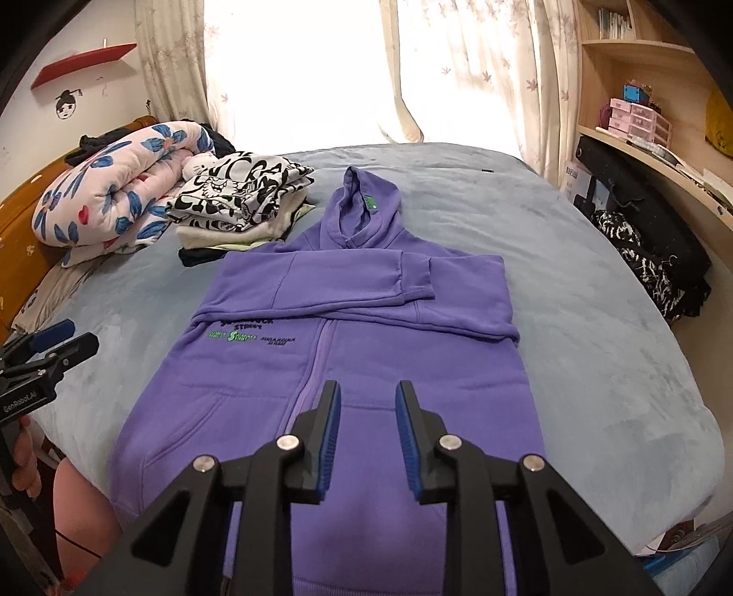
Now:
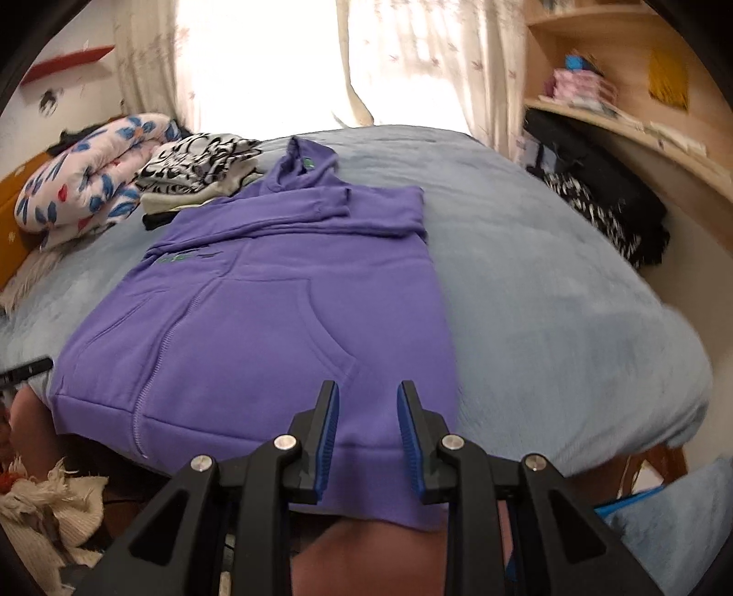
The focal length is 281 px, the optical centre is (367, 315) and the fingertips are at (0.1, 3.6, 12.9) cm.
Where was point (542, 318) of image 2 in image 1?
[616, 453]
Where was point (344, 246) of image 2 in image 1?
[439, 352]
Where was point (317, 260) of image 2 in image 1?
[414, 373]
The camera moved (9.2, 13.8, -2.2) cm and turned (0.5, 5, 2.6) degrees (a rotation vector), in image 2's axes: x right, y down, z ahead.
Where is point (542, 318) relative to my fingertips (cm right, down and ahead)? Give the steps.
Match in image 1: (616, 453)
Lens distortion: too large to triangulate
Depth by eye ≈ 23.4 cm
Right of the camera ≈ 17.0 cm
Down from the camera ≈ 0.3 cm
Offset = (right, down, depth) − fingertips = (17.0, 0.3, 23.4) − (0.1, 3.6, 12.9) = (16.9, -3.3, 10.5) cm
If I closed now, would that point be between the fingertips? no
